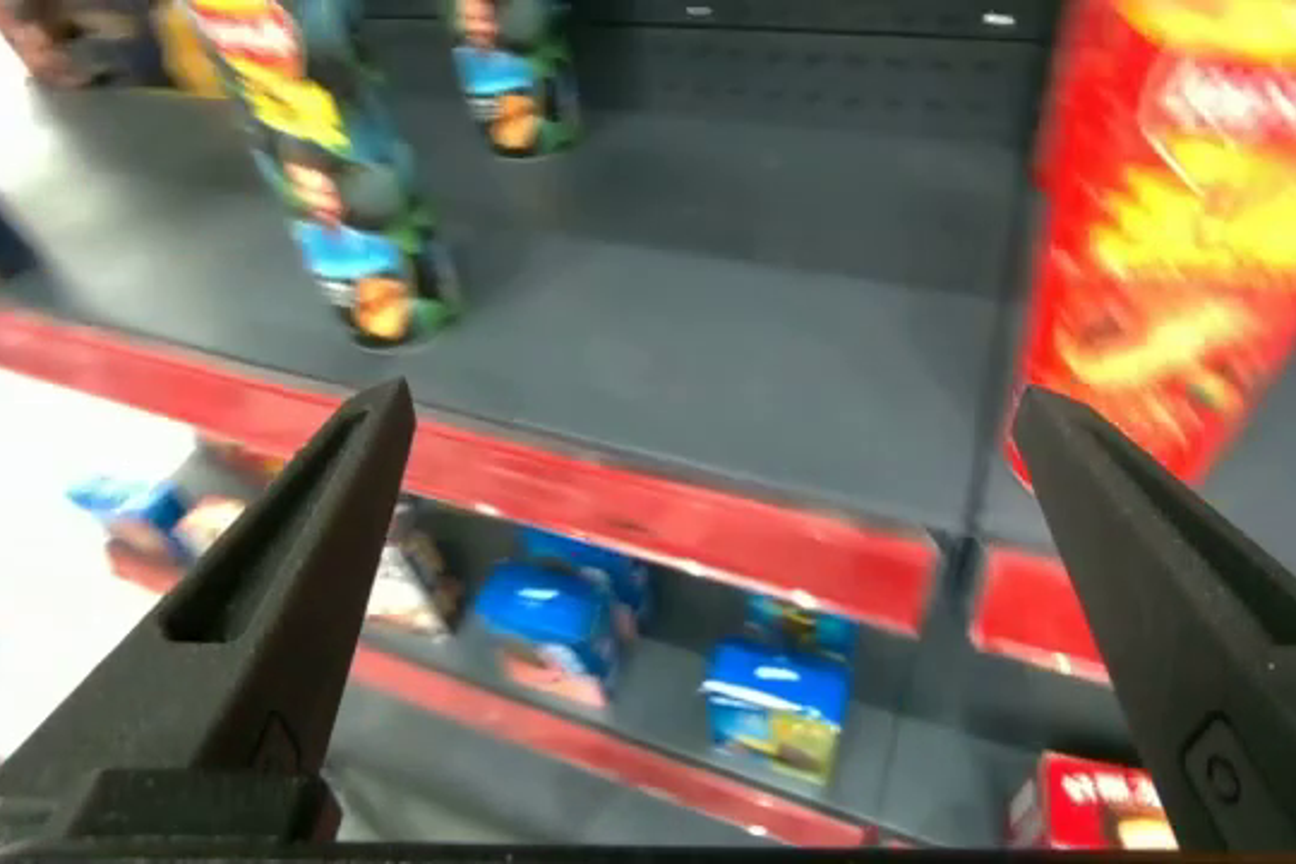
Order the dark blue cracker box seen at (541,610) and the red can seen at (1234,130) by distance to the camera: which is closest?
The red can
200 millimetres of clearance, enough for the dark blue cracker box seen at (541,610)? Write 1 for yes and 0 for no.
1
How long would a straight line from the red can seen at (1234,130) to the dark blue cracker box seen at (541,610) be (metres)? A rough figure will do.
Approx. 0.53 metres
